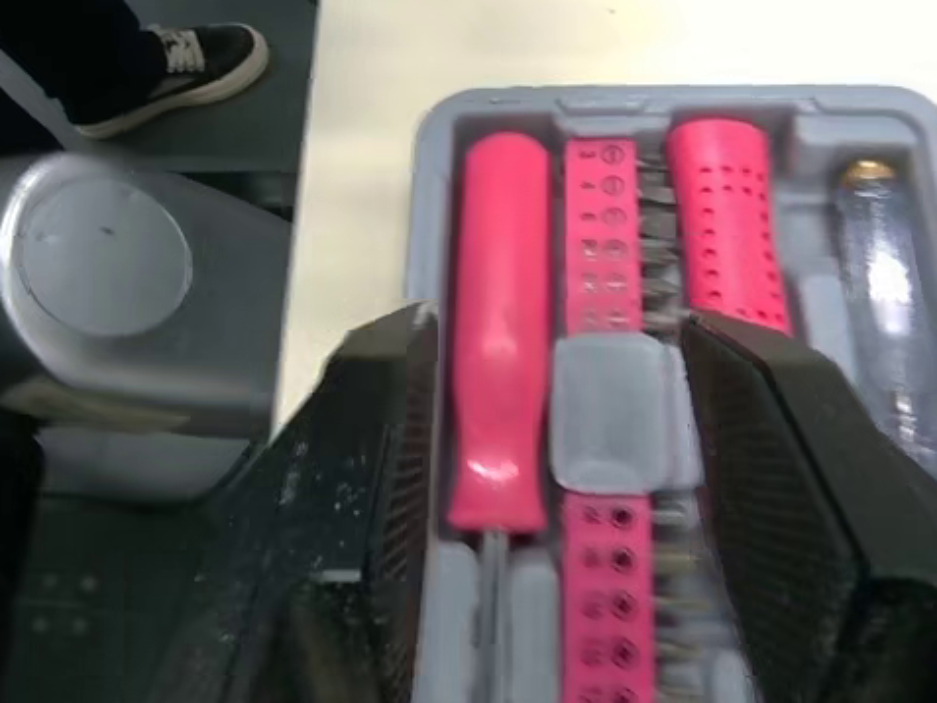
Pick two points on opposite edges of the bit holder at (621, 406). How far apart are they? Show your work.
Actual size ≈ 3.2 cm
Opposite edges: (618, 332), (626, 493)
Size in pixels = sqrt((626 - 618)^2 + (493 - 332)^2) = 161 px
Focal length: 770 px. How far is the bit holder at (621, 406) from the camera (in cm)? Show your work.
Distance from the camera = focal length * actual size / size in pixels = 770 * 3.2 / 161 = 15.3 cm
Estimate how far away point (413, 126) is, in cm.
19.9
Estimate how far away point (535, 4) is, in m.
0.210
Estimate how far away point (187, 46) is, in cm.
110.8
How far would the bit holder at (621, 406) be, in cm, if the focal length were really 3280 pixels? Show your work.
Distance from the camera = focal length * actual size / size in pixels = 3280 * 3.2 / 161 = 65.2 cm
